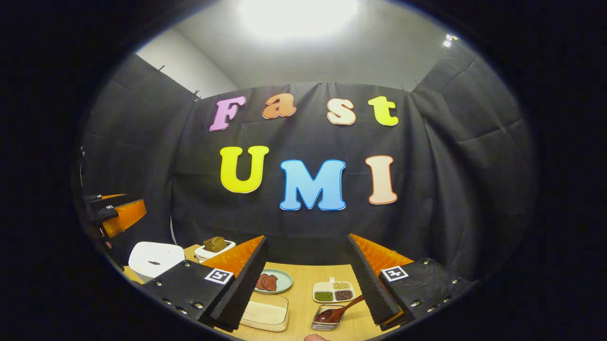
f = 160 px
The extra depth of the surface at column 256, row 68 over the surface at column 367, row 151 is 1124 millimetres.
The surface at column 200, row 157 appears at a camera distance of 888 millimetres.
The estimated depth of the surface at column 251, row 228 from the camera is 788 millimetres.
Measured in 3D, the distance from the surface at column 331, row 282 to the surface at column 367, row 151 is 788 millimetres.
